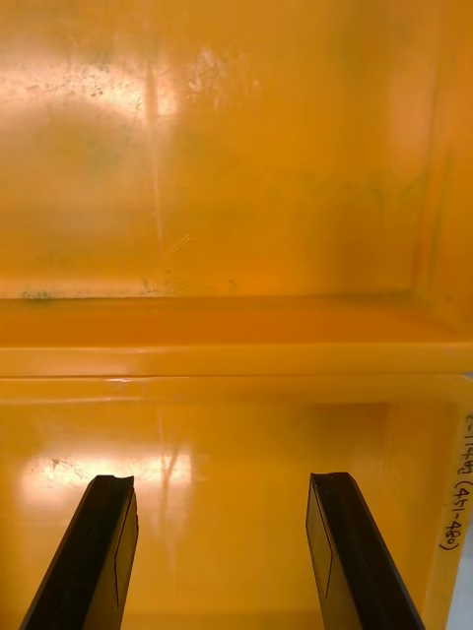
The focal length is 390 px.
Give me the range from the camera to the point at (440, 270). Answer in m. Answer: 0.210
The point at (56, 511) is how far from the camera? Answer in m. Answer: 0.281
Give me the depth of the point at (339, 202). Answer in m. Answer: 0.218
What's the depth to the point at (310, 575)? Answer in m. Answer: 0.298
